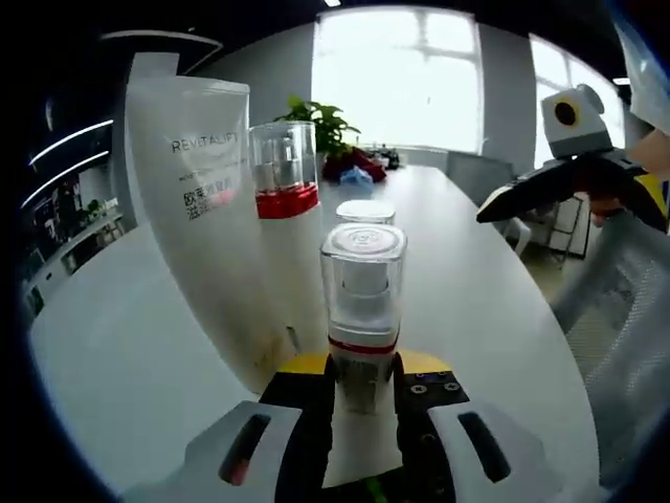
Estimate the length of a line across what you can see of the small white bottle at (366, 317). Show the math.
Real size ≈ 2.7 cm
Endpoints: (328, 314), (399, 321)
Apparent size = √((399 - 328)² + (321 - 314)²) = 71 px
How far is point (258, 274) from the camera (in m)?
0.09
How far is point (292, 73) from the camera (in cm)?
165.1
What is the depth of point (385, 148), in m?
1.36
